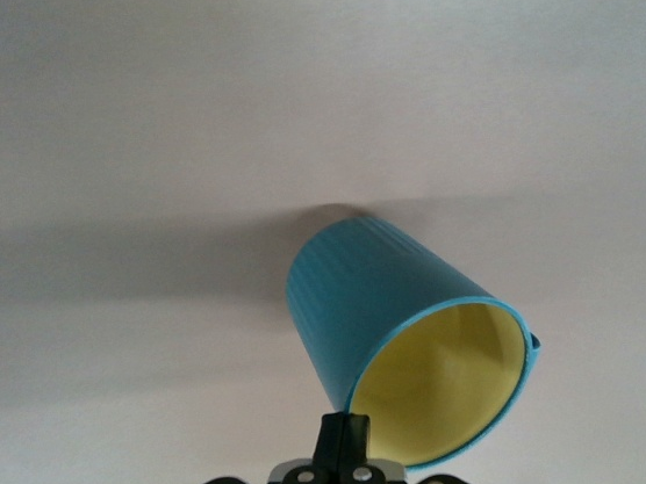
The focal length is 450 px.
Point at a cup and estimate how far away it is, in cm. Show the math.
Location: (414, 348)
Edges: (288, 275), (497, 420)
Size in pixels = sqrt((497 - 288)**2 + (420 - 275)**2) = 254 px
True size ~ 12.0 cm
Distance from the camera = focal length * true size / size in pixels = 450 * 12.0 / 254 = 21.3 cm
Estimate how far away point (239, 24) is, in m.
0.193
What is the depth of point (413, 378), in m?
0.223
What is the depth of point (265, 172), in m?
0.230
